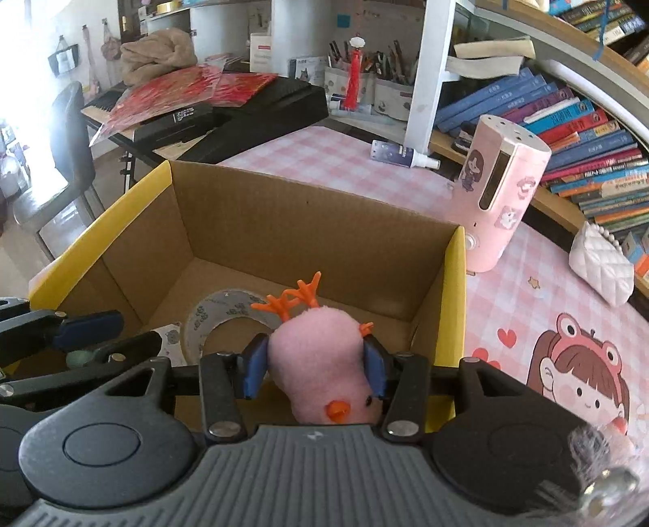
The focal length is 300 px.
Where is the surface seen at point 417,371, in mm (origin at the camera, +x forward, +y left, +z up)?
(84, -31, -31)

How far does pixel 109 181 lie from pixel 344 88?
6.264 feet

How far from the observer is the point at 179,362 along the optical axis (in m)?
0.211

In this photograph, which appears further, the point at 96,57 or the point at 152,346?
the point at 96,57

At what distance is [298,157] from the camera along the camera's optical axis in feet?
1.526

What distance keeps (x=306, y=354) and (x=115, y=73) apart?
259.9cm

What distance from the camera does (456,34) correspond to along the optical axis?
364 mm

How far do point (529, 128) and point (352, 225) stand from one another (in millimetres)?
427

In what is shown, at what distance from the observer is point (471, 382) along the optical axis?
73 millimetres

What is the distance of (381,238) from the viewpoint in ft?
0.674

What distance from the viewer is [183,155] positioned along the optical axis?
1.458 ft

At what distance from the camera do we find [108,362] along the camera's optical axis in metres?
0.108

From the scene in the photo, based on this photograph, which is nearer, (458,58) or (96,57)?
(458,58)

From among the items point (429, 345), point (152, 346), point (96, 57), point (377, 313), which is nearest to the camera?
point (152, 346)

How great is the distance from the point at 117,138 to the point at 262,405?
69.4cm

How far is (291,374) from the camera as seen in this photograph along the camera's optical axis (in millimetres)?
123

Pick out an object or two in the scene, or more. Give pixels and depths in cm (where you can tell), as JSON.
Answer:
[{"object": "white quilted purse", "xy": [600, 268]}, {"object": "carton", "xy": [169, 335], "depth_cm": 22.6}, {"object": "open cardboard box", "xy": [291, 223], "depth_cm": 22.6}, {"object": "tall pink dispenser", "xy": [499, 194], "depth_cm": 23.7}, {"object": "pink plush chick", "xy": [319, 357], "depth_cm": 12.2}]

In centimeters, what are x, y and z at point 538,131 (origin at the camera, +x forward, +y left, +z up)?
(36.1, -37.6, 23.1)
